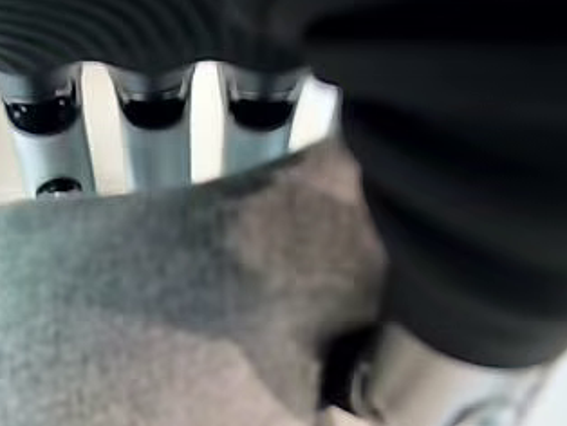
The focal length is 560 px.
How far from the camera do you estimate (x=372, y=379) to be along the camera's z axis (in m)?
0.096

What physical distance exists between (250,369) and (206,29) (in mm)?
53

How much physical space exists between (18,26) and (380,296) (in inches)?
2.63

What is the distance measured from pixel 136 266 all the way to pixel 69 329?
16 mm

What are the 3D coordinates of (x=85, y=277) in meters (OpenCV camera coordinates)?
(-0.034, 0.011, 0.095)

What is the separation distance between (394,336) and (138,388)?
4.3 centimetres

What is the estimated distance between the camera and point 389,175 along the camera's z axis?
0.068m

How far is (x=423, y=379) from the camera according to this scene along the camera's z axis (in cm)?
8.9

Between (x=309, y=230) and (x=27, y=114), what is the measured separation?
65mm

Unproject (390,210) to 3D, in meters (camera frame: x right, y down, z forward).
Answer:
(0.013, 0.000, 0.071)

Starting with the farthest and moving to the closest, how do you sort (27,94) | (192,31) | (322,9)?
(27,94) → (192,31) → (322,9)

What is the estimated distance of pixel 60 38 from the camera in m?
0.087

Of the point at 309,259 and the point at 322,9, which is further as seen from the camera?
the point at 309,259

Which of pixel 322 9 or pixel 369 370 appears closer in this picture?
pixel 322 9

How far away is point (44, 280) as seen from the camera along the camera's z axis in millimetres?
94

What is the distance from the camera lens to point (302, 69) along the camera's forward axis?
10.6cm

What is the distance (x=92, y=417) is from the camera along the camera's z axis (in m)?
0.087

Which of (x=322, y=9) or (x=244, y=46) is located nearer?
(x=322, y=9)

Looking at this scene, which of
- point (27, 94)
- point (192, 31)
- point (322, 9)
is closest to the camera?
point (322, 9)

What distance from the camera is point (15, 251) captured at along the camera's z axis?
9.5 cm

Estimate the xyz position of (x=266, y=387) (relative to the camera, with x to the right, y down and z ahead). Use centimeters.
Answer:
(-0.3, 3.0, 9.5)

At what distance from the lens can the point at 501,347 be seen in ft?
0.256

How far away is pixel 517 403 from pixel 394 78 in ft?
0.230
